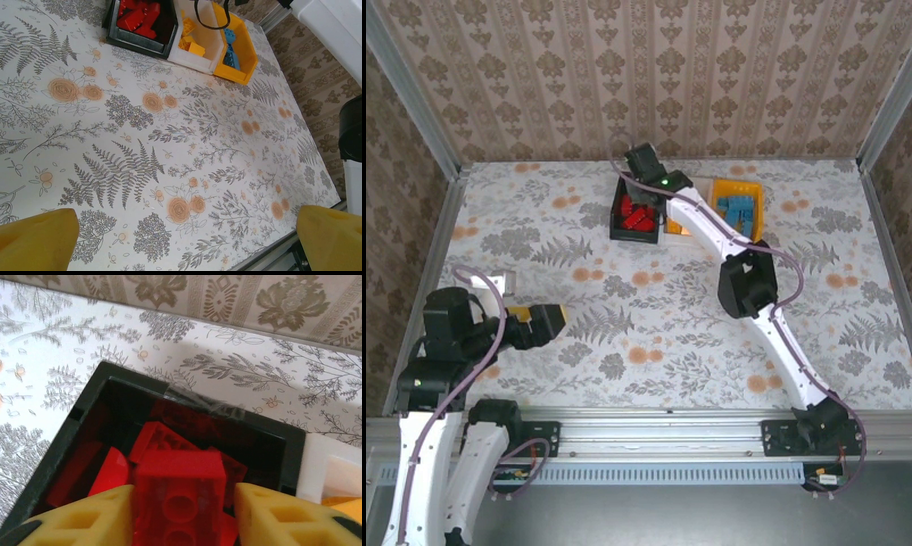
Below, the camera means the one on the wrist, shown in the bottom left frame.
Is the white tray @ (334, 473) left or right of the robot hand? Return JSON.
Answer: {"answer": "right"}
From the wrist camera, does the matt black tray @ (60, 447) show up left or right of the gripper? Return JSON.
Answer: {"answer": "left"}
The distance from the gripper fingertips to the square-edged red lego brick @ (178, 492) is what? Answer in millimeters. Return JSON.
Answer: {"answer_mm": 13}
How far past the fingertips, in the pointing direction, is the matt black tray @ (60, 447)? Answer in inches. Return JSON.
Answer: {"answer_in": 0.8}
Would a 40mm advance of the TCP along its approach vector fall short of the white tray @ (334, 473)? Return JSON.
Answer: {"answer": false}
